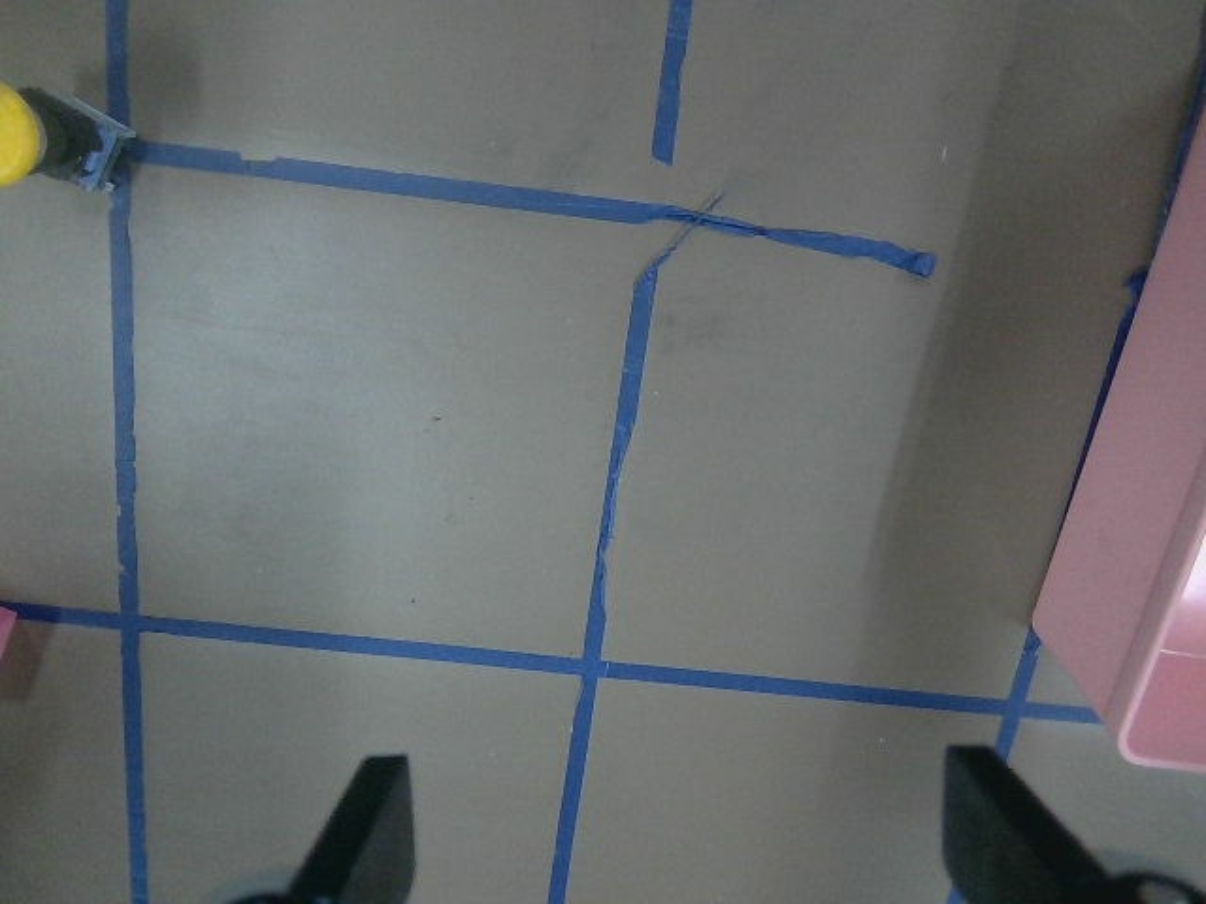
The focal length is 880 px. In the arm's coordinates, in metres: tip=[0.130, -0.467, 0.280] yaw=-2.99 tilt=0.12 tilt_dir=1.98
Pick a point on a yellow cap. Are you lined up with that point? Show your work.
Yellow cap: at (19, 121)
Where the gripper would land: (616, 444)
Gap right in the picture: about -0.219 m
Gap up in the picture: about 0.146 m
Picture right, in the arm's axes = (cos(yaw), sin(yaw)) = (cos(-2.99), sin(-2.99)) = (-0.989, -0.151)
Picture up, in the arm's axes = (-sin(yaw), cos(yaw)) = (0.151, -0.989)
Move = gap right * picture right + gap up * picture up = -0.219 * (-0.989, -0.151) + 0.146 * (0.151, -0.989) = (0.239, -0.111) m
New position = tip + move = (0.130, -0.467) + (0.239, -0.111) = (0.369, -0.578) m
Distance to move = sqrt(0.239^2 + (-0.111)^2) = 0.264 m
Lined up (within 0.02 m)? 0.264 >= 0.02, so no
